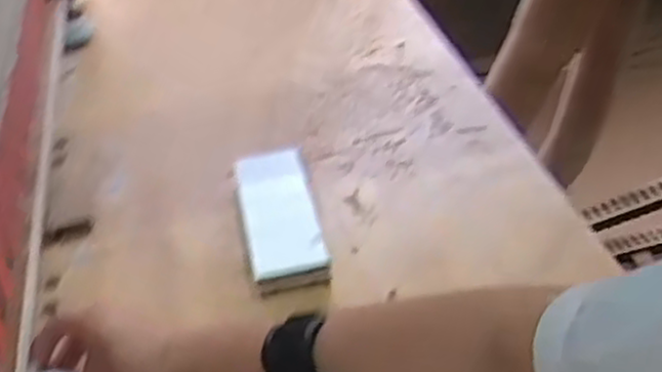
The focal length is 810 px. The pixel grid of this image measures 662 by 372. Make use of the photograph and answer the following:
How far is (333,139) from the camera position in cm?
81.9

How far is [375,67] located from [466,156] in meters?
0.20

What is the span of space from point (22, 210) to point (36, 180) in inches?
1.78

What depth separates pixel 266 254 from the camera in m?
0.65

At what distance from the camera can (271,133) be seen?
2.719 ft

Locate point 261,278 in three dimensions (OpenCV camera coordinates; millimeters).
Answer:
(-55, 73, 645)

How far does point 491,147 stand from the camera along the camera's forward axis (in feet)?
2.67

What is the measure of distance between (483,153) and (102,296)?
1.270ft

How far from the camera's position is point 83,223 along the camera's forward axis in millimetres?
733

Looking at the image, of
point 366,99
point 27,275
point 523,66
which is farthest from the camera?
point 523,66

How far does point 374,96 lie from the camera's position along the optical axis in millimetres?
884

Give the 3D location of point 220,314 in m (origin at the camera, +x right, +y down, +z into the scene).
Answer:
(-0.087, 0.101, 0.638)

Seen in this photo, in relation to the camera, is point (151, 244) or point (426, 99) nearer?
point (151, 244)

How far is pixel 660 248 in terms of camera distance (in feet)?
5.65

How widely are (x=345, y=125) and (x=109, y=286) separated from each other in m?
0.30

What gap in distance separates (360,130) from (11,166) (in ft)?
1.11

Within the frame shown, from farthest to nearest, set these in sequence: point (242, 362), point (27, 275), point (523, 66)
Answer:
point (523, 66), point (27, 275), point (242, 362)

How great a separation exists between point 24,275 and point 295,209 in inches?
8.77

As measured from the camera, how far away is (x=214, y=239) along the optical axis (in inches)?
28.38

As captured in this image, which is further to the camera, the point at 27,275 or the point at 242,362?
the point at 27,275

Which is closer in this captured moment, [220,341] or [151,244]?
[220,341]

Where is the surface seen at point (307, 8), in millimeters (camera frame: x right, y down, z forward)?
(-35, -271, 1226)

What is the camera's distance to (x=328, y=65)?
36.76 inches
